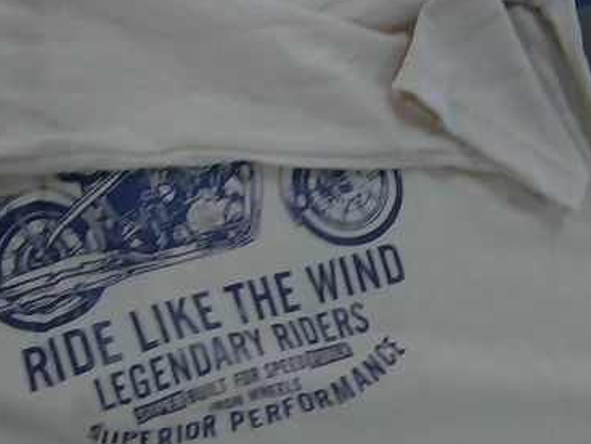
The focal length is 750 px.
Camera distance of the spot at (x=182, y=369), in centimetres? 29 centimetres
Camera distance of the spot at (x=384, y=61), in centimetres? 32 centimetres
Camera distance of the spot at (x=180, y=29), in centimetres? 30 centimetres
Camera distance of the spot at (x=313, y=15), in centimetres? 31 centimetres
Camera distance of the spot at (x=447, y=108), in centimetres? 32 centimetres
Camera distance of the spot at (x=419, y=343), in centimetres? 32 centimetres
